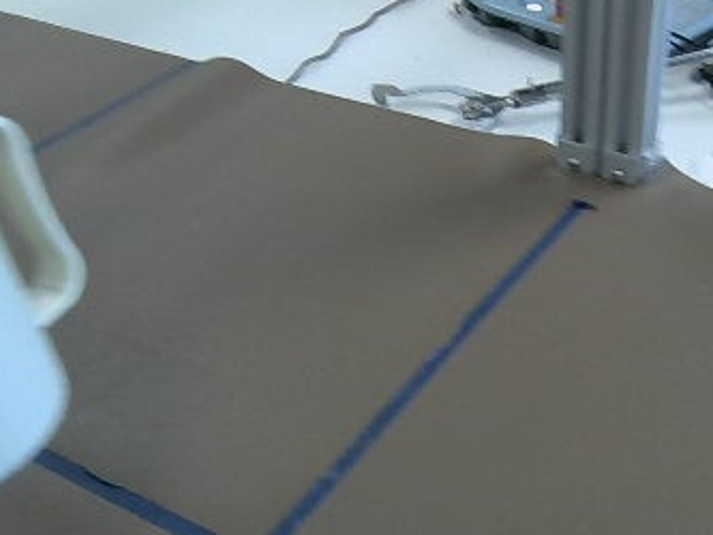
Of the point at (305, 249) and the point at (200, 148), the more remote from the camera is the point at (200, 148).
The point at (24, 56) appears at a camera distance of 94cm.
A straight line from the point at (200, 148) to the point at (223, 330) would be 23cm long.
